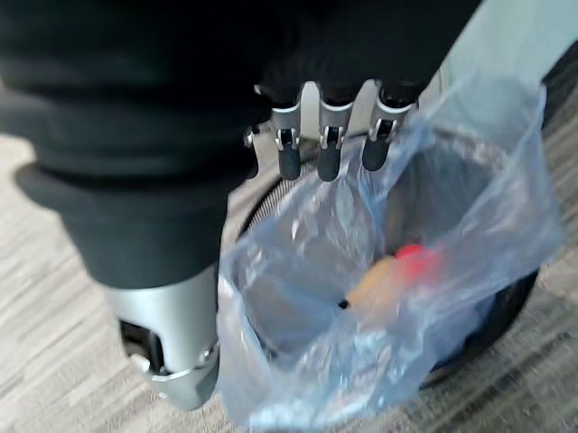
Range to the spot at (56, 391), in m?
Its depth is about 0.633 metres.
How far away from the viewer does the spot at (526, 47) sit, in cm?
Approximately 28.1 centimetres.
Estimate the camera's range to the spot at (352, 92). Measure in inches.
5.0 inches from the camera.
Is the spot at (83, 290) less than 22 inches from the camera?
nope
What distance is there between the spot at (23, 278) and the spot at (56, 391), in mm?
About 493 millimetres apart.
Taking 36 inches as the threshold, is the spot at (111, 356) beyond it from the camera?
nope
